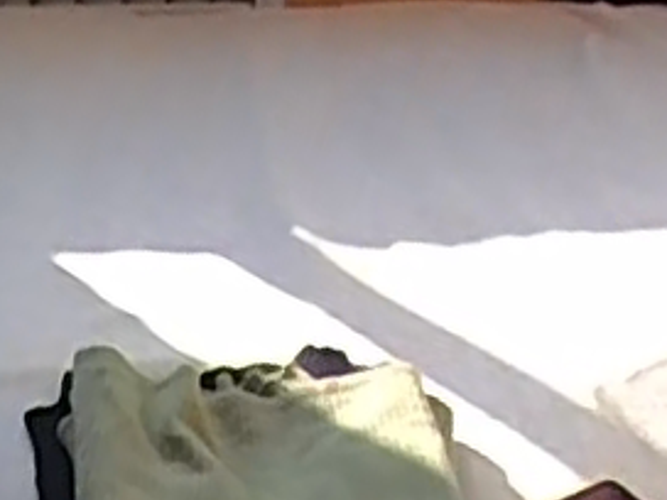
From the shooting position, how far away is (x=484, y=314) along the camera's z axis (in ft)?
3.90

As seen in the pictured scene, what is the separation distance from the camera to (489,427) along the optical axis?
0.93m

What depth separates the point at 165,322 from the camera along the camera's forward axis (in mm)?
1016

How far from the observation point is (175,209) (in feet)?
3.92

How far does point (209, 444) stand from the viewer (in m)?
0.83

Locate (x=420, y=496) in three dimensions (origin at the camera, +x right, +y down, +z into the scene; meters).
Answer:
(0.049, 0.138, 0.785)

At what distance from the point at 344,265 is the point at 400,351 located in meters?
0.13

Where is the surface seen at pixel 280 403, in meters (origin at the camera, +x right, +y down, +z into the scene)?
(-0.033, 0.095, 0.878)

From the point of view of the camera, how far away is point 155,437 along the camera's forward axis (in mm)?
818

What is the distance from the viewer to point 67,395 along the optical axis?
86.2 cm

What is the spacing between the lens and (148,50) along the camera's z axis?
1.48m

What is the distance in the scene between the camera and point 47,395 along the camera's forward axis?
0.90 metres

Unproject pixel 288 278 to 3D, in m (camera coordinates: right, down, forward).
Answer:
(-0.035, 0.022, 1.078)

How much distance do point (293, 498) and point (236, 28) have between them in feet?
2.45
